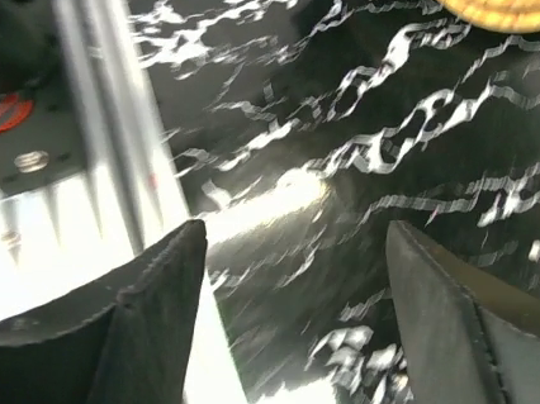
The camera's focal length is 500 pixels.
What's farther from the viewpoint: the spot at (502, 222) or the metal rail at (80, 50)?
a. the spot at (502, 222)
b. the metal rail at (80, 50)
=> b. the metal rail at (80, 50)
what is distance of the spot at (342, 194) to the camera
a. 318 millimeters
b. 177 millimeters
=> a. 318 millimeters
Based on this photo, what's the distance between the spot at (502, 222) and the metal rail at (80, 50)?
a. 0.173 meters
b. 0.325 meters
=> b. 0.325 meters
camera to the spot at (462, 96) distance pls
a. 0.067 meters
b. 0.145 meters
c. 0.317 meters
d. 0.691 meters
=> c. 0.317 meters
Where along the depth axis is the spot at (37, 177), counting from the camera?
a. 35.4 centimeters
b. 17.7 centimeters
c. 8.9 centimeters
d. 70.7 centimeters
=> a. 35.4 centimeters
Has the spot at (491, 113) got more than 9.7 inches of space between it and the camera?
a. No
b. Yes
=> b. Yes
